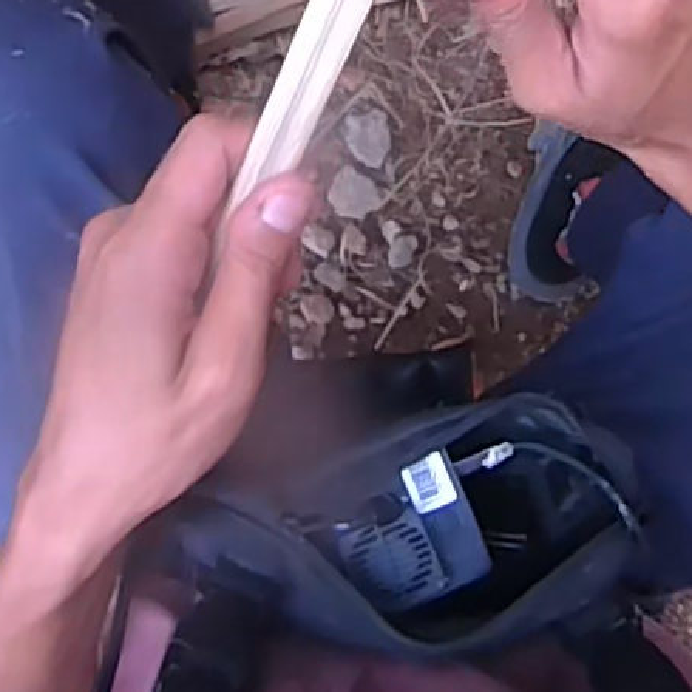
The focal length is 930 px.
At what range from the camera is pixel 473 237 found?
944 millimetres

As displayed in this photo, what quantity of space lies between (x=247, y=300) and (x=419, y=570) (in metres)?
0.197

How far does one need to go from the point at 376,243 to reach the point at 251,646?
1.979 feet

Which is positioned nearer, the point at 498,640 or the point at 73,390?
the point at 73,390

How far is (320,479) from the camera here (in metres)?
0.442

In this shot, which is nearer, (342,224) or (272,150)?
(272,150)

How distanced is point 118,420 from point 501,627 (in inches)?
8.15

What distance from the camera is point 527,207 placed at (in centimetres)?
93.0

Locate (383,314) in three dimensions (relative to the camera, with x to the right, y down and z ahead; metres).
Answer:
(0.039, -0.033, 0.956)

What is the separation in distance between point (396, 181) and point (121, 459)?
0.667 meters

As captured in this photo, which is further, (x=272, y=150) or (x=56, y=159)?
(x=56, y=159)

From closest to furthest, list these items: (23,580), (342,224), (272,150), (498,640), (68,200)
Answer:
(272,150), (23,580), (68,200), (498,640), (342,224)

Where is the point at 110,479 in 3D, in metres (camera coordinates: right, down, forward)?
(-0.076, 0.043, 0.310)

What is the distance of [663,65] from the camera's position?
0.915 ft

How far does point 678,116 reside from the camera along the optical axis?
0.307 meters

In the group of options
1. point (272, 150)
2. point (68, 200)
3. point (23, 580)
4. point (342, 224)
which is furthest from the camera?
point (342, 224)

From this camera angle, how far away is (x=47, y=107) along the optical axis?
35.8 cm

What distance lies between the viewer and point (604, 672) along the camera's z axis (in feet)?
1.275

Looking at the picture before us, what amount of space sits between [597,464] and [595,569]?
0.176 feet

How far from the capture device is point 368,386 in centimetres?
74.3

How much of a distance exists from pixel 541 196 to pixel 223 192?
2.203 ft

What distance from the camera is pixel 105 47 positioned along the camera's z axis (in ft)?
1.207

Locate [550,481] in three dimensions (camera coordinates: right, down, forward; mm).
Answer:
(109, 71, 501)
